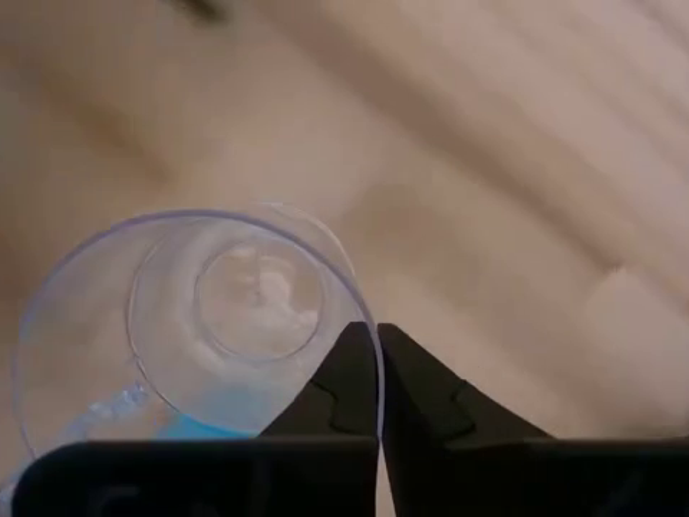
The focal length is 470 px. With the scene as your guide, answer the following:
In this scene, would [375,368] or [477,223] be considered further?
[477,223]

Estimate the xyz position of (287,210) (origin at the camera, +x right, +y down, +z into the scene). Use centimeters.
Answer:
(-3.8, -3.2, 30.7)

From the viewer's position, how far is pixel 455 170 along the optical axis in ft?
0.971

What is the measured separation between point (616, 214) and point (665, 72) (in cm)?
8.9

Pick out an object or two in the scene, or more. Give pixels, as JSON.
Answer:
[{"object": "clear glass cup", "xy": [190, 323]}]

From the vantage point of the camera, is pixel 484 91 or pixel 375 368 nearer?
pixel 375 368

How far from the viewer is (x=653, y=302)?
29.2cm

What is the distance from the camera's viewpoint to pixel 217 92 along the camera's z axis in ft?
0.995

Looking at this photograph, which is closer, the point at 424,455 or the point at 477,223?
the point at 424,455

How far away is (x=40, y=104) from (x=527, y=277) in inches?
13.72

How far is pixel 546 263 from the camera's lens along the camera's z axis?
0.296 meters

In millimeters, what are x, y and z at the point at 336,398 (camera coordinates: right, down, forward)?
(-1, 21, 69)

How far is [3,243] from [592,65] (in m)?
0.411

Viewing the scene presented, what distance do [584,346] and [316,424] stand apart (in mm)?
286

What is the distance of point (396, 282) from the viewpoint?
30.5 centimetres

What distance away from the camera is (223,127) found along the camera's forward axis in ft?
1.000

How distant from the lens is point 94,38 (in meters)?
0.308

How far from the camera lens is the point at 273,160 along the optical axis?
30.4cm
